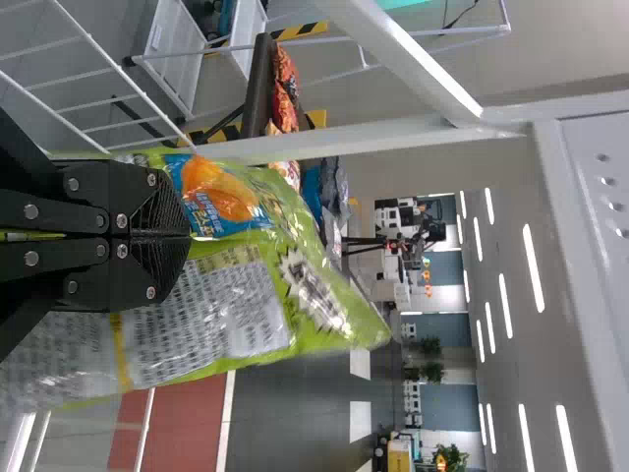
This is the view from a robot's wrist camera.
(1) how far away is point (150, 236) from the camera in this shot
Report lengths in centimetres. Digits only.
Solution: 13.9
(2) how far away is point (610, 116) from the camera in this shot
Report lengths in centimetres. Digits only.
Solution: 23.0
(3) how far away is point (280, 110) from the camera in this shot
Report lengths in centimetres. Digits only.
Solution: 130.0
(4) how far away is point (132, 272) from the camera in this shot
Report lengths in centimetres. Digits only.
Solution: 13.0
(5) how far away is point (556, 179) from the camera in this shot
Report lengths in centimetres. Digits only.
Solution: 22.3
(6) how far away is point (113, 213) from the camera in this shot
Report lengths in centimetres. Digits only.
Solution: 12.2
